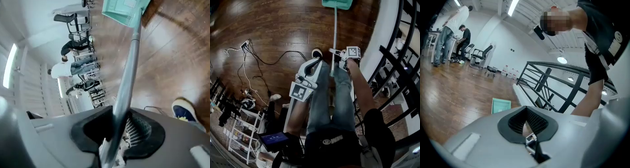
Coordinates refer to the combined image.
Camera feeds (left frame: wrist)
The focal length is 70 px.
Could you tell me how far apart the spot at (118, 60) and the spot at (143, 60) really are?
Best guess: 40.1 centimetres.

What's the extra depth of the spot at (98, 23) beyond the spot at (145, 60)?
61.5 centimetres farther.

What is the distance between the spot at (165, 39) and the spot at (145, 60), measured point to point?
Around 17.7 centimetres.

how about the spot at (118, 60), is it farther than 33 centimetres from the camera
Write 1 for yes and 0 for no.
1

How far away from the viewer does the spot at (143, 60) sit?
I'd estimate 36.4 centimetres.

Do you think the spot at (147, 104) or the spot at (182, 71) is closer to the camera?
Closer: the spot at (182, 71)

